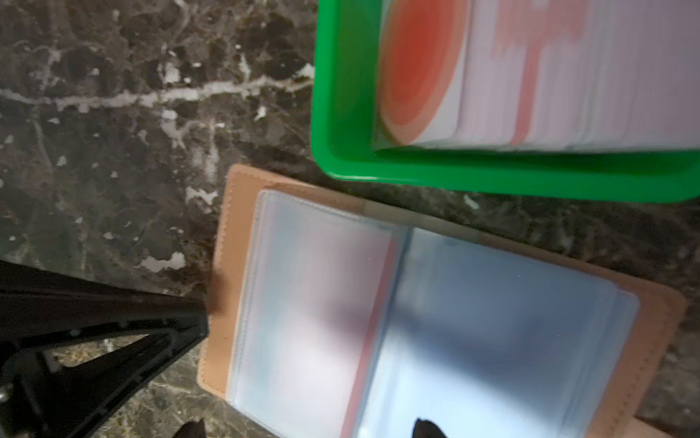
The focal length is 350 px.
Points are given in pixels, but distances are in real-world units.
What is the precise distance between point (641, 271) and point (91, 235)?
0.257 meters

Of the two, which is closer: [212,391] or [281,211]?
[281,211]

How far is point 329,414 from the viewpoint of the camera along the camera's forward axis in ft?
0.486

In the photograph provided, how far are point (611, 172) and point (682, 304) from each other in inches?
2.47

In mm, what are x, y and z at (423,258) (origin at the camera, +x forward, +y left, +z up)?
(139, -27, -14)

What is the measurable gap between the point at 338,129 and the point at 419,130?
0.025 meters

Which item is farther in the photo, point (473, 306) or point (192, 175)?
point (192, 175)

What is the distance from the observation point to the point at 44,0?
190 millimetres

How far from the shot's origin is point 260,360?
15.7 cm

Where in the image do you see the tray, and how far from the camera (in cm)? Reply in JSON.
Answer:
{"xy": [345, 46], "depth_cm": 11.4}

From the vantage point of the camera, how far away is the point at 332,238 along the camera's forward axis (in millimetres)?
144

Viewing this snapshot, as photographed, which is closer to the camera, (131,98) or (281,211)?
(281,211)

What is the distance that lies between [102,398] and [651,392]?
7.48 inches

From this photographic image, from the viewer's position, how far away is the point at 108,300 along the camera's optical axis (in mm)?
115

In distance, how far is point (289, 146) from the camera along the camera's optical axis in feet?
0.510

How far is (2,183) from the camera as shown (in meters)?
0.215

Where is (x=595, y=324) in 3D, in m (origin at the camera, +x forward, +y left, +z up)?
(0.126, -0.078, -0.032)

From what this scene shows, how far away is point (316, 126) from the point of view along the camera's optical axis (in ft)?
0.362
